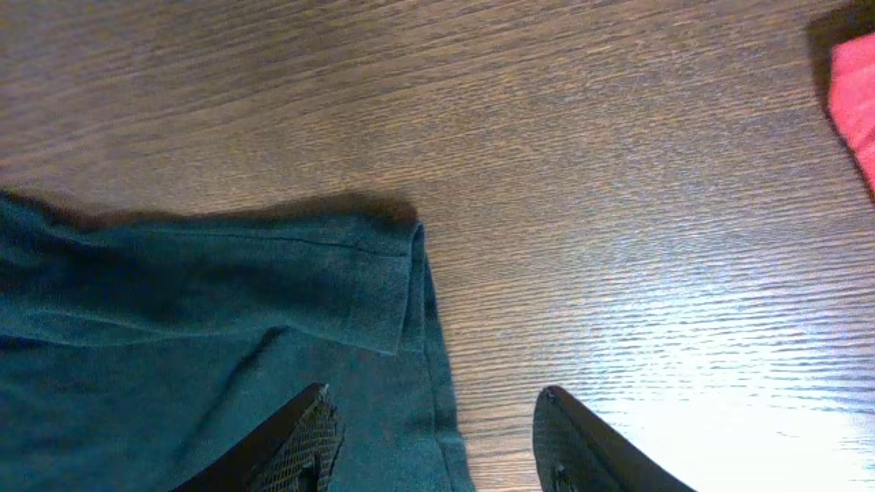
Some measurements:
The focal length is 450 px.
Input: Work out how far the gripper fingertips are from the red garment at (852, 90).
1. 0.370 meters 2. 0.175 meters
Output: 2
Input: How far must I translate sideways so my jaws align with the dark garment at (178, 321)?
1. right by 0.116 meters 2. left by 0.116 meters
Output: 2
Input: Still short of the dark garment at (178, 321) after the jaws advance 0.2 meters straight ahead?
1. Yes 2. No
Output: 2
